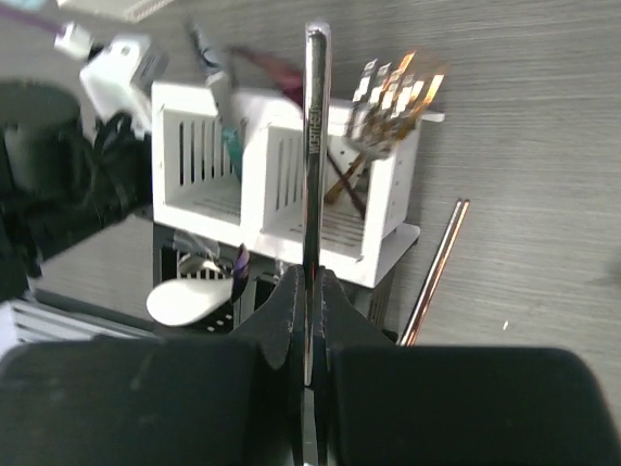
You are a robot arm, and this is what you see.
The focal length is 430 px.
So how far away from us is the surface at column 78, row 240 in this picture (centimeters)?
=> 30.5 cm.
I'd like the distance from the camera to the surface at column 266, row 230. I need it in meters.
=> 0.299 m.
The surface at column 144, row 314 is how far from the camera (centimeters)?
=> 58.1 cm.
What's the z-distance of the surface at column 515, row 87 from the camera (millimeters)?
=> 315 mm.
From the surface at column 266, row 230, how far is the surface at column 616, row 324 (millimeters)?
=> 280 mm.
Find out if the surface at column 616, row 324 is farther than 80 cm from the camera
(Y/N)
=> N.
